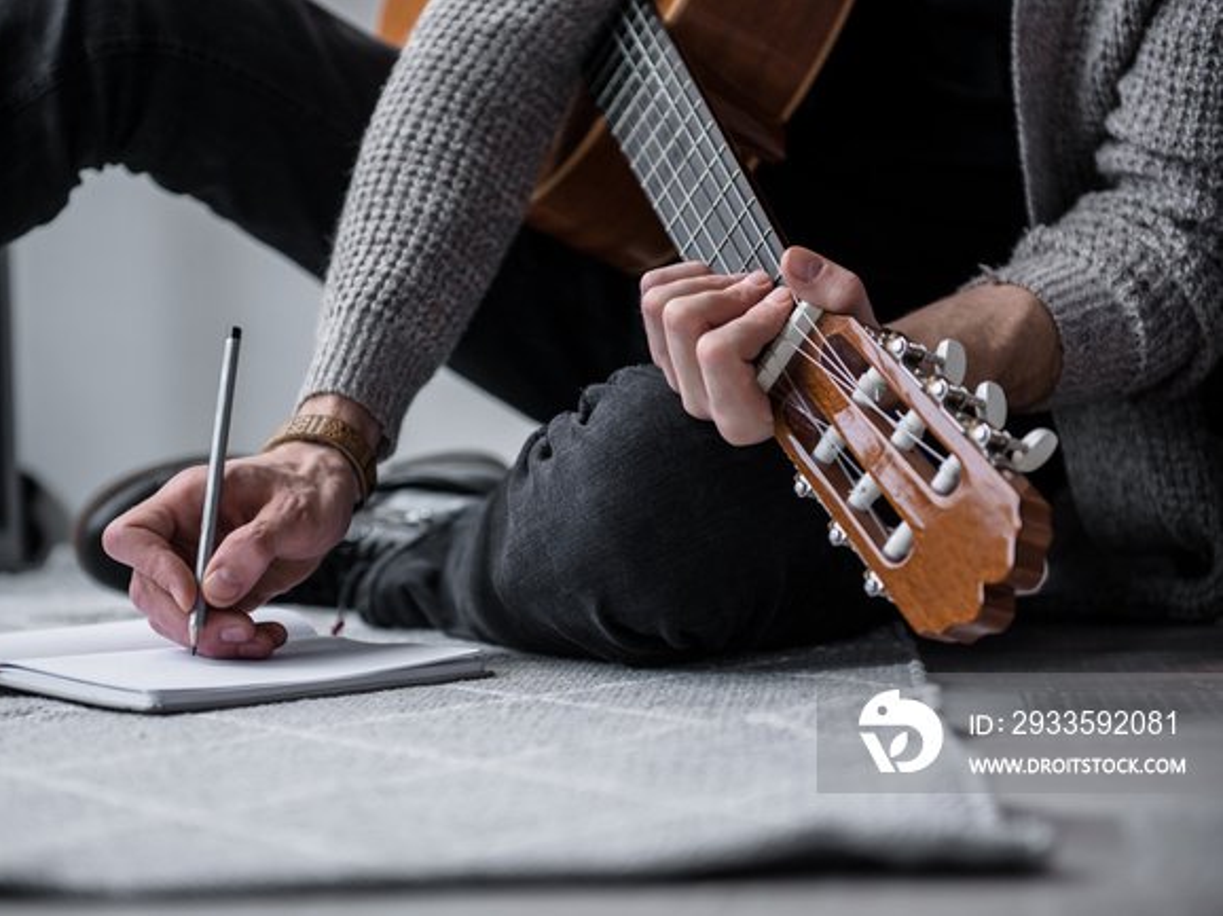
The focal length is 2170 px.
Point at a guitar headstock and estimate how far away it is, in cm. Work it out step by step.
Location: (910, 472)
Endpoints: (796, 316), (1012, 612)
Size in pixels = sqrt((1012 - 796)^2 + (612 - 316)^2) = 366 px
True size ≈ 14.4 cm
Depth = focal length * true size / size in pixels = 2170 * 14.4 / 366 = 85.4 cm
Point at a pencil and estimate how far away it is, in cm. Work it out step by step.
Location: (214, 483)
Endpoints: (193, 652), (235, 326)
Size in pixels = sqrt((235 - 193)^2 + (652 - 326)^2) = 329 px
True size ≈ 15.5 cm
Depth = focal length * true size / size in pixels = 2170 * 15.5 / 329 = 102.2 cm
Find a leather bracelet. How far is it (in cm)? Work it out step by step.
Location: (335, 441)
Endpoints: (286, 422), (377, 474)
Size in pixels = sqrt((377 - 286)^2 + (474 - 422)^2) = 105 px
True size ≈ 5.4 cm
Depth = focal length * true size / size in pixels = 2170 * 5.4 / 105 = 111.6 cm
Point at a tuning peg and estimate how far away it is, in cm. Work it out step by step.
Location: (1014, 449)
Endpoints: (968, 434), (1052, 453)
Size in pixels = sqrt((1052 - 968)^2 + (453 - 434)^2) = 86 px
True size ≈ 3.3 cm
Depth = focal length * true size / size in pixels = 2170 * 3.3 / 86 = 83.3 cm
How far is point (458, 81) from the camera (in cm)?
119.7
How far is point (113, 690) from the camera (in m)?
0.985
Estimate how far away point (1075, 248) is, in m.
1.120
